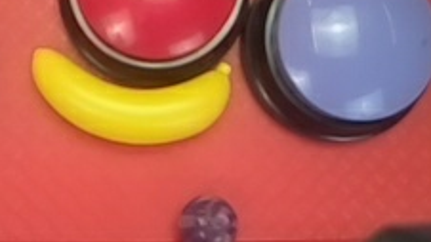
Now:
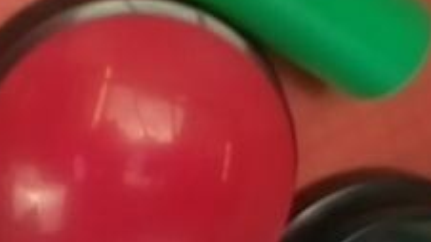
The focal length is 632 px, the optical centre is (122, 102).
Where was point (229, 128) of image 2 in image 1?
out of view
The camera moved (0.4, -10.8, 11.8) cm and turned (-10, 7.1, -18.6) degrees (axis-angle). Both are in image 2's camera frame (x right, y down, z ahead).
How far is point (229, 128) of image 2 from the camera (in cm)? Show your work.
In image 1: out of view, so can't triangulate
Depth by eye ≈ 13.1 cm
